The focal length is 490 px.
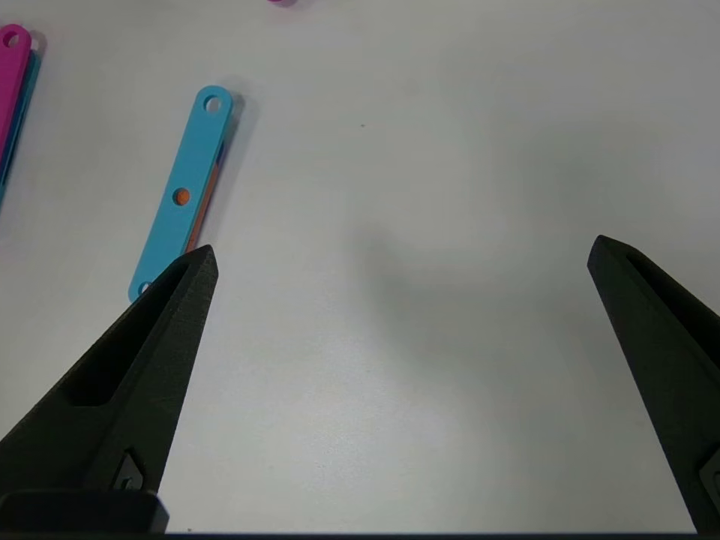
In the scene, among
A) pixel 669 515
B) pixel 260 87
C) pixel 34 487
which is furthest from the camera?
pixel 260 87

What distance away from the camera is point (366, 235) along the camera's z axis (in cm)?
24.1

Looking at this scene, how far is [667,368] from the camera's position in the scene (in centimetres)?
8.8

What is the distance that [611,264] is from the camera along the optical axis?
0.354 ft

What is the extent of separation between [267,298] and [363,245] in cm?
5.5

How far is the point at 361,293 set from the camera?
0.237 metres

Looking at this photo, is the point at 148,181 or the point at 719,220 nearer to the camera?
the point at 719,220

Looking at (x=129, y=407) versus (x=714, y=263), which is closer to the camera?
(x=129, y=407)

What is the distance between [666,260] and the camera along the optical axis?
0.720 feet

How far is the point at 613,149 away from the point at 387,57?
0.394 ft

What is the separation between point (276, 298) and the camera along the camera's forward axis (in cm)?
24.4

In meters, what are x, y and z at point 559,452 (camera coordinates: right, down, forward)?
(0.089, 0.081, 0.215)

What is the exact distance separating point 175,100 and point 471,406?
0.220 meters

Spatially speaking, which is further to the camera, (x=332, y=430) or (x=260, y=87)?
(x=260, y=87)

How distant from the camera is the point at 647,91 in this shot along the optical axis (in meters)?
0.230

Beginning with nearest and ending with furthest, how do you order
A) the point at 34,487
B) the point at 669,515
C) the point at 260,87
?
1. the point at 34,487
2. the point at 669,515
3. the point at 260,87

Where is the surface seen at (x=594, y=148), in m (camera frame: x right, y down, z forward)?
(0.111, -0.058, 0.230)

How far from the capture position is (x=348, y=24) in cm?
25.6

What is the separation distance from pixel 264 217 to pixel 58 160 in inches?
4.93

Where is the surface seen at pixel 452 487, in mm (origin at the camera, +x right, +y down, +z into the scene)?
(42, 99, 219)

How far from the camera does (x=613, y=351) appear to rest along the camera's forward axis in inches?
8.55

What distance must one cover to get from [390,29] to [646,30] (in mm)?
124

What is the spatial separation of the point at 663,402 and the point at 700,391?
12 millimetres
